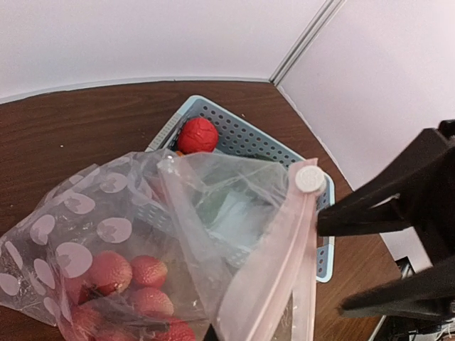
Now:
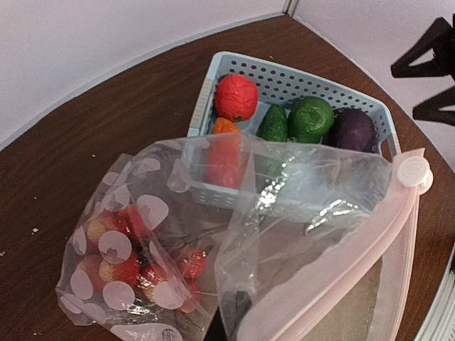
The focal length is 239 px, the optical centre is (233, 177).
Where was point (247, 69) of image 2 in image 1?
[214, 117]
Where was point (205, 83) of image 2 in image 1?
[174, 116]
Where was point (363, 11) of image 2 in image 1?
[339, 95]
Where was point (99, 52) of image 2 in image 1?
[100, 61]
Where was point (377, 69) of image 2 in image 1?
[338, 151]
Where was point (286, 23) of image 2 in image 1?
[268, 90]
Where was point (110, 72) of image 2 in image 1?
[102, 82]
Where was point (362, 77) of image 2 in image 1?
[322, 153]
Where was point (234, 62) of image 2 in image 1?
[205, 108]
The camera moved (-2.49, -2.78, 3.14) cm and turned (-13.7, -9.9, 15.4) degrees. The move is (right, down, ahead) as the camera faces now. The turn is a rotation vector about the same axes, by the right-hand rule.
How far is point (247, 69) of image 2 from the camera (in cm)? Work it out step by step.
In image 1: (214, 117)
Lens distortion: too large to triangulate
Depth by eye ≈ 33.0 cm
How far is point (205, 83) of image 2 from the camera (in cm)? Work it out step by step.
In image 1: (174, 116)
Lens distortion: too large to triangulate
Depth by eye ≈ 27.8 cm
